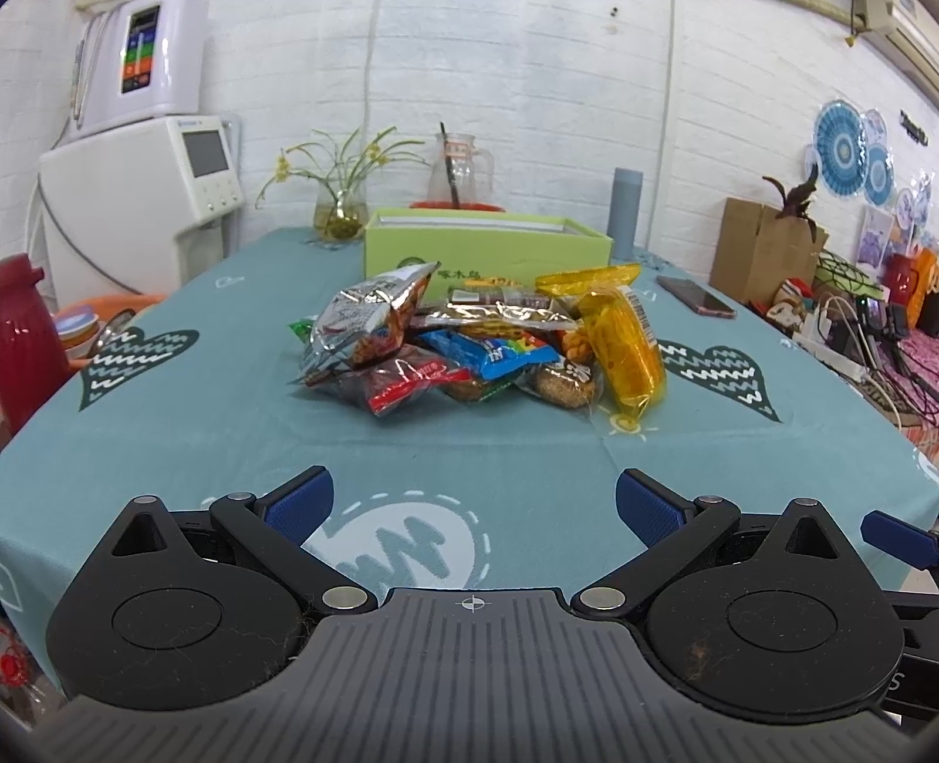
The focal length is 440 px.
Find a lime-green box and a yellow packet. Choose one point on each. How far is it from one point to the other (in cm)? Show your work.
Lime-green box: at (474, 245), depth ~ 46.1 cm
Yellow packet: at (617, 327), depth ~ 31.6 cm
Difference in the image plane ~ 14.9 cm
Depth difference = 46.1 - 31.6 = 14.5 cm
Distance = sqrt(difference in the image plane**2 + depth difference**2) = sqrt(14.9**2 + 14.5**2) = 20.8 cm
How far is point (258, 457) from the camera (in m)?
0.249
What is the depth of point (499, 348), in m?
0.305
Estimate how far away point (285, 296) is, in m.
0.500
